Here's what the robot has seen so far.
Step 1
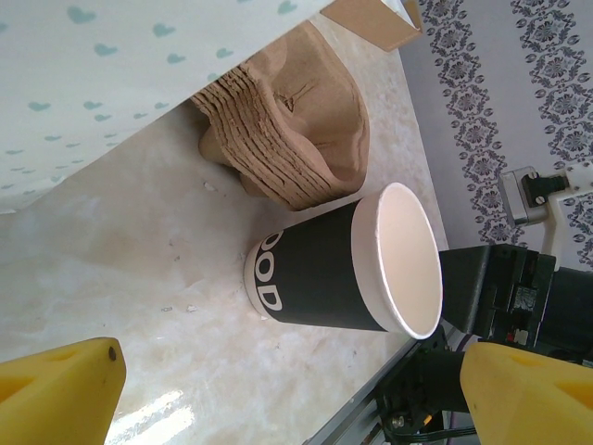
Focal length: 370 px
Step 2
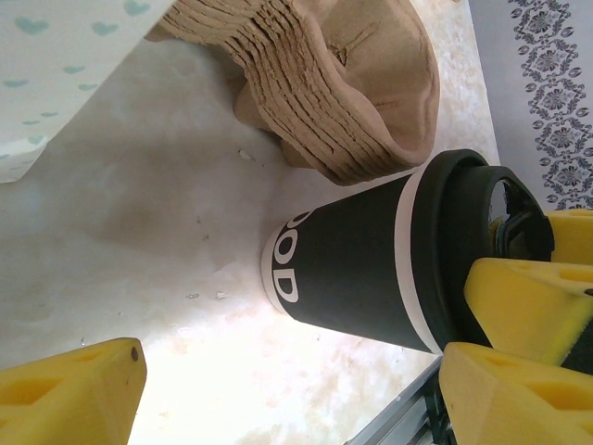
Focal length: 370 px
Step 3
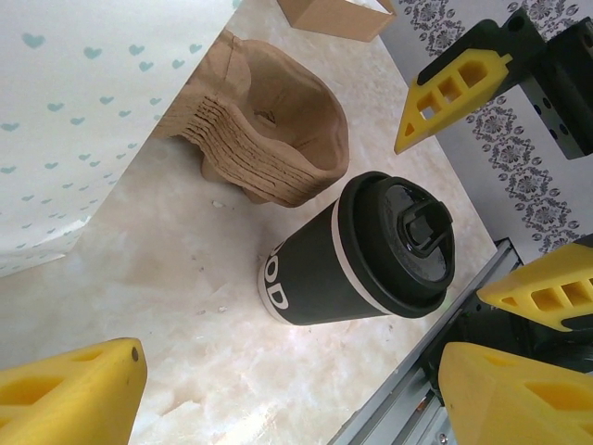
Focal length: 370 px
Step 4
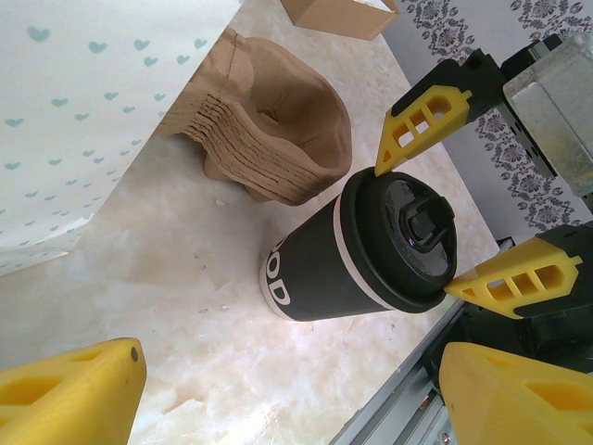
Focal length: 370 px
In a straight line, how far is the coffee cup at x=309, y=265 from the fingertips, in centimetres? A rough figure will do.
13 cm
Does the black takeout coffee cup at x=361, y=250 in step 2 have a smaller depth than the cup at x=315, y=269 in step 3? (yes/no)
yes
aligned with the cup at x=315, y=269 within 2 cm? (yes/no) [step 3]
no
